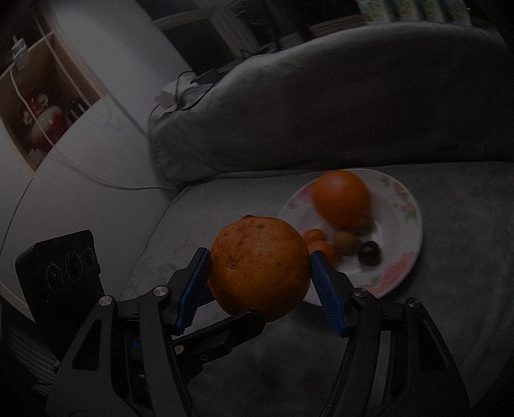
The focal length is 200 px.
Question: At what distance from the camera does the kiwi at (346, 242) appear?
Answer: approx. 7.7 inches

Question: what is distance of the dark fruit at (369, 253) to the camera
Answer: approx. 6.8 inches

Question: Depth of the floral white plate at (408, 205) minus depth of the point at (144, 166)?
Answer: approx. -13.0 inches

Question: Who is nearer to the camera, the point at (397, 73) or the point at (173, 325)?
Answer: the point at (173, 325)

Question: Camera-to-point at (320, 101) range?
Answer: approx. 8.8 inches

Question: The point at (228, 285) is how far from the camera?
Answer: approx. 4.1 inches

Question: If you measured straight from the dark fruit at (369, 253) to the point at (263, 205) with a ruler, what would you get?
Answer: approx. 8.1 inches

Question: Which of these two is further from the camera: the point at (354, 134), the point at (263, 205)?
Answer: the point at (263, 205)

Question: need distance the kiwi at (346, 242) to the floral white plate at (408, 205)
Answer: approx. 3.3 inches

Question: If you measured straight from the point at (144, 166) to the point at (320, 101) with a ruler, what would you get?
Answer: approx. 19.6 inches

